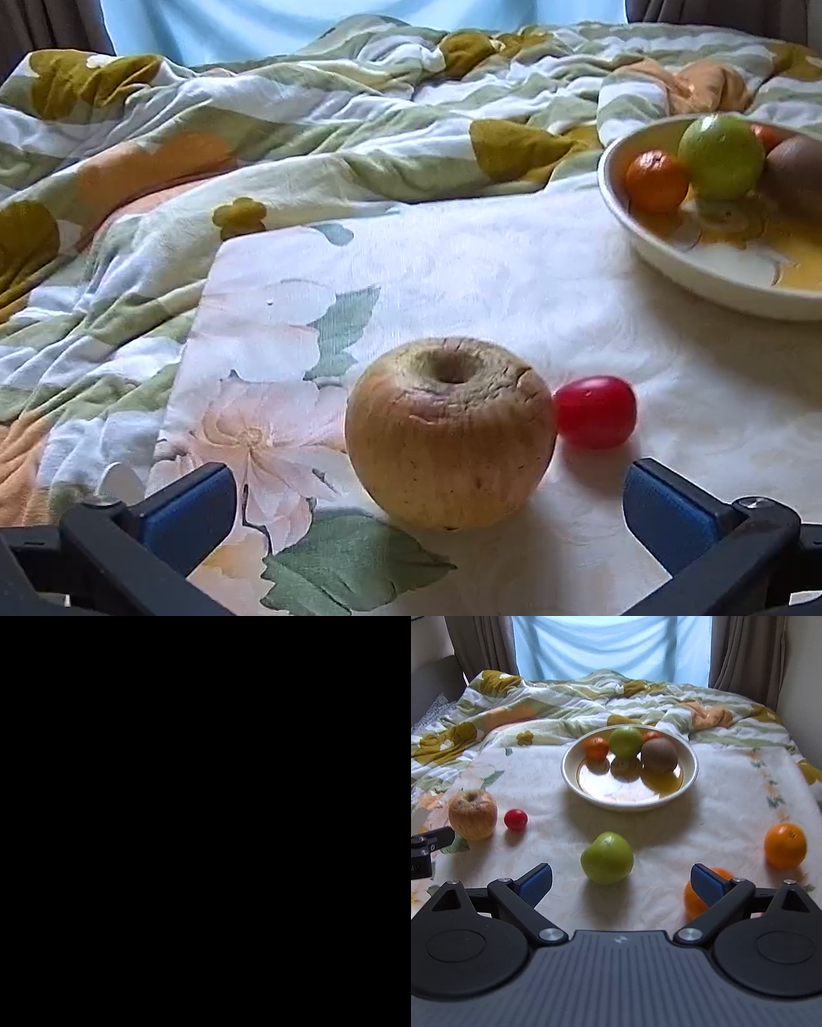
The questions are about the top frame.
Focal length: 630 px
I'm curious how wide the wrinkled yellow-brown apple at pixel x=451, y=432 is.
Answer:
My estimate is 2.7 inches.
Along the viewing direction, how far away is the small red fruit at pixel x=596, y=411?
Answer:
9.0 inches, roughly.
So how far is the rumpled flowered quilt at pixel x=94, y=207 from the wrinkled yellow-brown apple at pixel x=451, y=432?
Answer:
Roughly 30.3 inches in a straight line.
